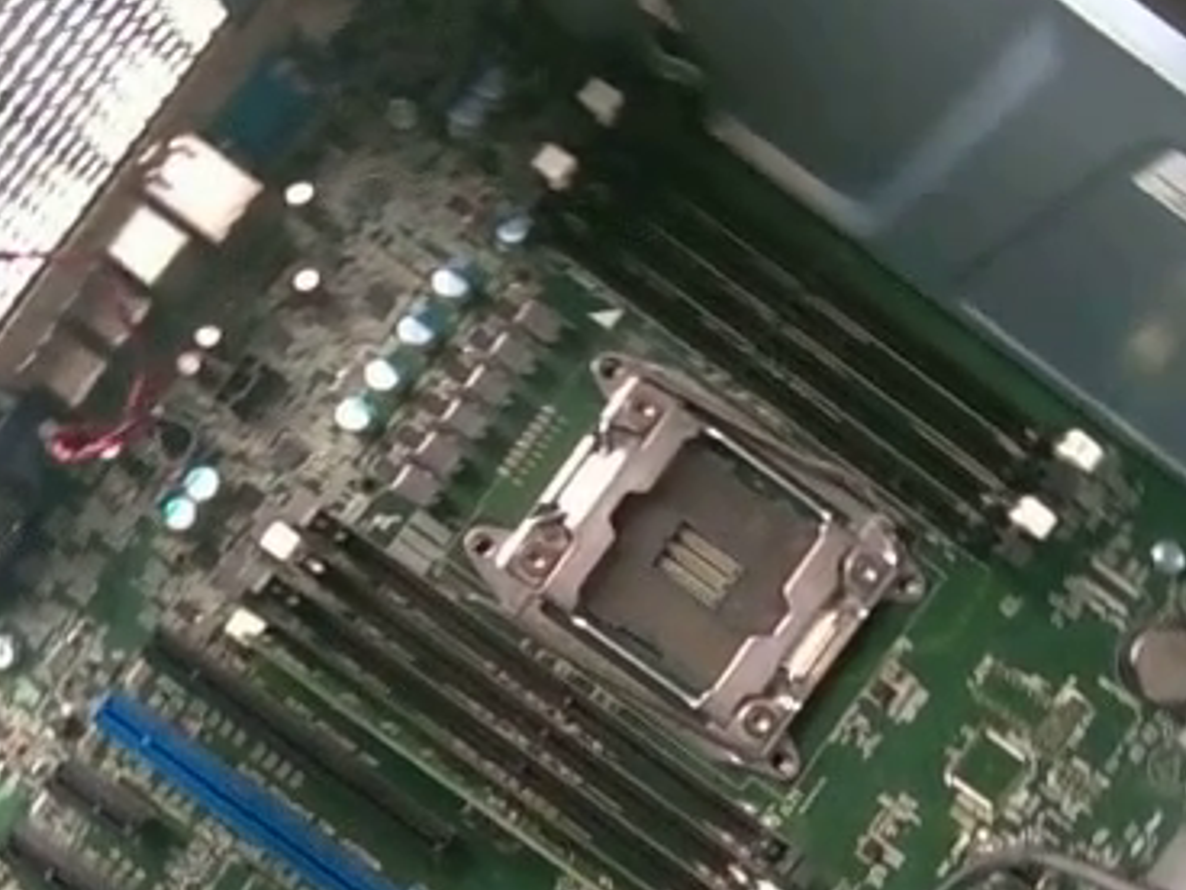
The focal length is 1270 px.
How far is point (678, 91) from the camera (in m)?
0.32
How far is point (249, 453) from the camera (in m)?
0.33
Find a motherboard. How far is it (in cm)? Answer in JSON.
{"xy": [565, 588], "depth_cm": 31.7}
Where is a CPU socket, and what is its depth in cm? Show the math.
Location: (684, 556)
Opposite edges: (560, 471), (840, 656)
Apparent span = sqrt((840 - 560)^2 + (656 - 471)^2) = 336 px
True span: about 8.5 cm
Distance = focal length * true span / apparent span = 1270 * 8.5 / 336 = 32.1 cm
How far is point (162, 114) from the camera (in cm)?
29.0
